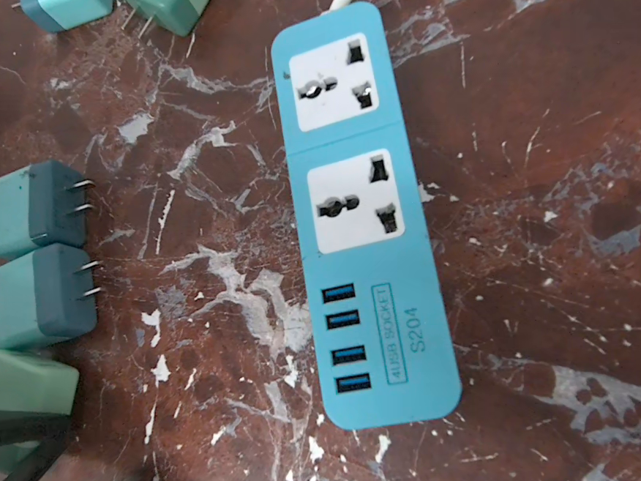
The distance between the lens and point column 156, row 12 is 0.257 m.
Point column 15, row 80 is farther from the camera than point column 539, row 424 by 0.111 m.
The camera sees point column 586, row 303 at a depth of 0.196 m.
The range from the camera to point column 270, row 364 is 0.222 m.
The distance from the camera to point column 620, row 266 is 0.197 m.
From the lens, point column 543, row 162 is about 0.211 m away.
